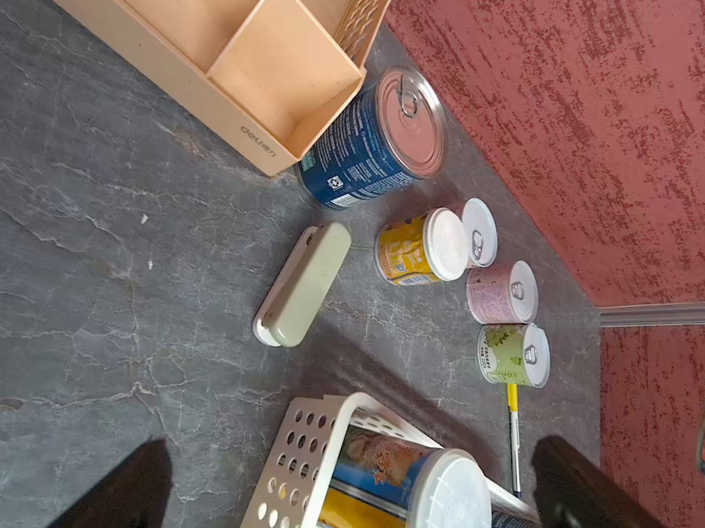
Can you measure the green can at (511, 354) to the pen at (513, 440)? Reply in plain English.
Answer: The 3D distance between the green can at (511, 354) and the pen at (513, 440) comes to 0.137 m.
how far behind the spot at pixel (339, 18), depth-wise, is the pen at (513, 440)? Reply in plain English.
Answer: The front-to-back separation from the spot at pixel (339, 18) back to the pen at (513, 440) is 0.129 m.
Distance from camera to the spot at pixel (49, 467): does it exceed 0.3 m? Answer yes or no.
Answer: No.
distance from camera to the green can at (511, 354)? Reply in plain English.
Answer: The estimated depth of the green can at (511, 354) from the camera is 0.476 m.
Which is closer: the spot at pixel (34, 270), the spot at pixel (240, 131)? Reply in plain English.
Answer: Comparing the spot at pixel (34, 270) and the spot at pixel (240, 131), the smaller distance from the camera belongs to the spot at pixel (34, 270).
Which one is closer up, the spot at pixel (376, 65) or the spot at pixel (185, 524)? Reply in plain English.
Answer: From the camera's viewpoint, the closer of the spot at pixel (376, 65) and the spot at pixel (185, 524) is the spot at pixel (185, 524).
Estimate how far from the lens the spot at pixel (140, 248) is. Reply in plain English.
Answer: In camera coordinates, the spot at pixel (140, 248) has a depth of 0.251 m.
